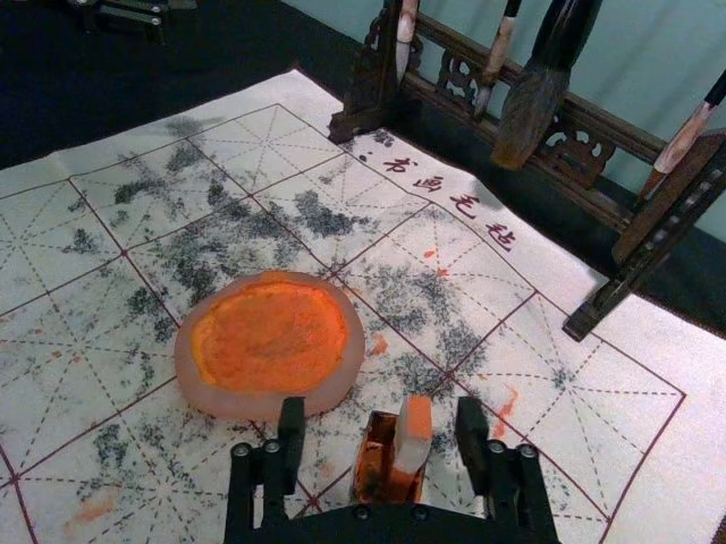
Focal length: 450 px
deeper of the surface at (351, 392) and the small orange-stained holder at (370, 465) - the surface at (351, 392)
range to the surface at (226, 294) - 26.0 centimeters
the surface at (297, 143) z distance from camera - 38.7 centimeters
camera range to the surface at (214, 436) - 22.4 centimeters
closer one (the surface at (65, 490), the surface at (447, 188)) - the surface at (65, 490)
